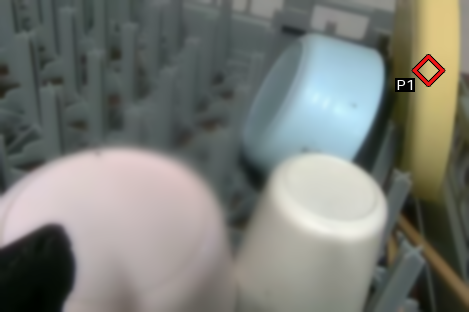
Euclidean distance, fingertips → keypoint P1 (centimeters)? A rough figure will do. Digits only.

18

